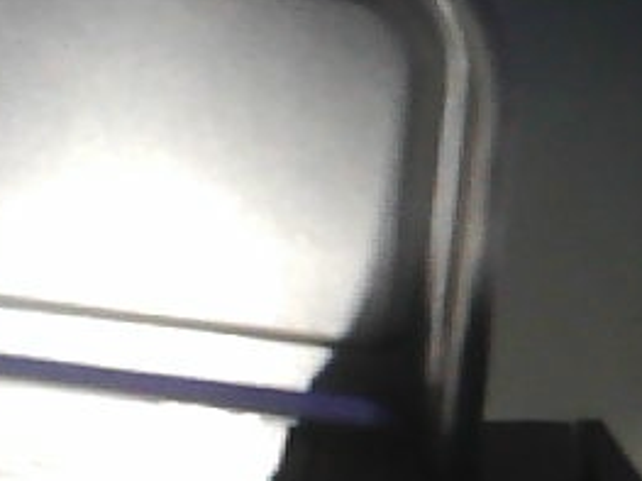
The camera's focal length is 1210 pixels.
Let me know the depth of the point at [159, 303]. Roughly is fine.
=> I'd estimate 13 cm.
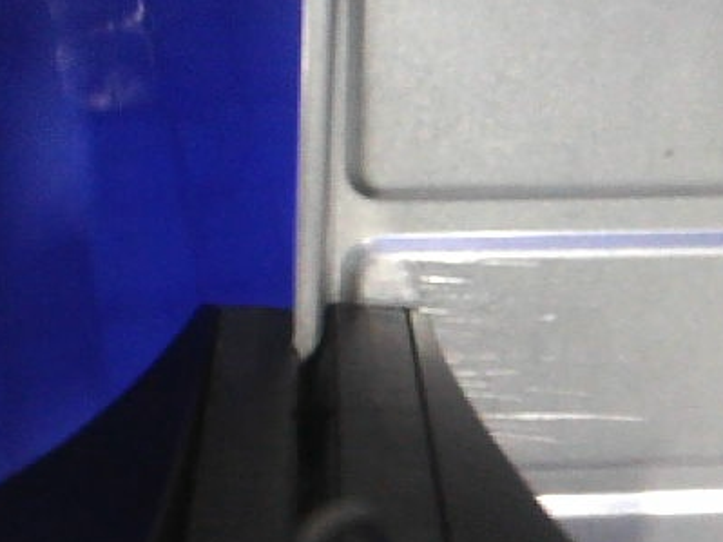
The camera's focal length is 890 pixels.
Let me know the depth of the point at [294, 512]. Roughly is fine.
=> I'd estimate 9 cm.
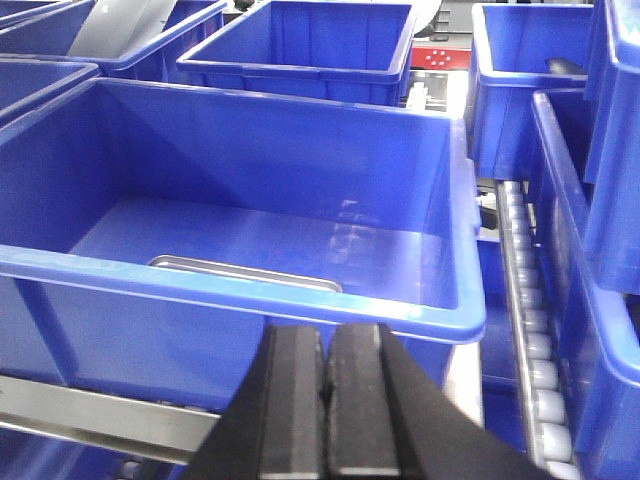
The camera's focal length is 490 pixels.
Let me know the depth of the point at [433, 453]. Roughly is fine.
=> I'd estimate 7 cm.
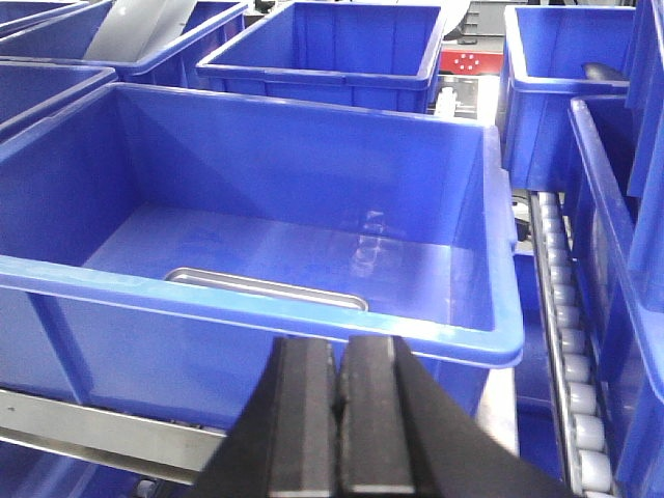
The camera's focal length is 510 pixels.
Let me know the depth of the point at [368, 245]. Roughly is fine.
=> I'd estimate 66 cm.
